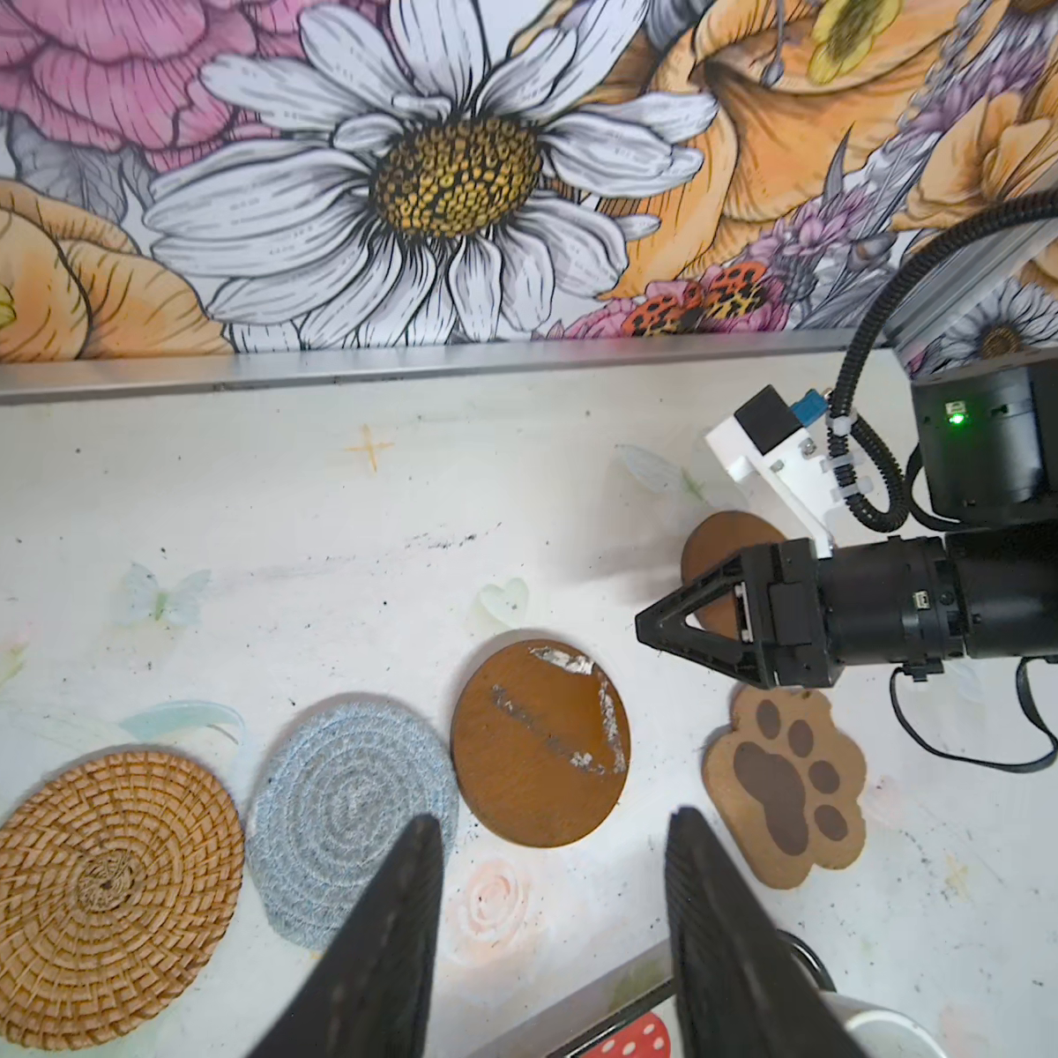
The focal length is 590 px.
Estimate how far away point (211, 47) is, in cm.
26.9
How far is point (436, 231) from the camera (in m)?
0.394
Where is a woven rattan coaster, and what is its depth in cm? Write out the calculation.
Location: (94, 909)
Opposite edges: (6, 822), (193, 978)
Span in pixels = √((193 - 6)² + (978 - 822)²) = 244 px
True span ≈ 10.6 cm
Depth = focal length · true span / span in pixels = 590 · 10.6 / 244 = 25.6 cm
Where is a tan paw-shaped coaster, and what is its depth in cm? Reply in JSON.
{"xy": [782, 769], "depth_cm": 39.8}
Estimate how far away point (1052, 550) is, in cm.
25.3
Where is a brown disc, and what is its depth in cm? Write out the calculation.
Location: (540, 740)
Opposite edges: (450, 743), (629, 743)
Span in pixels = 629 - 450 = 179 px
True span ≈ 11.0 cm
Depth = focal length · true span / span in pixels = 590 · 11.0 / 179 = 36.3 cm
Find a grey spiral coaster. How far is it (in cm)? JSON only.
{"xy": [359, 769], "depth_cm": 31.8}
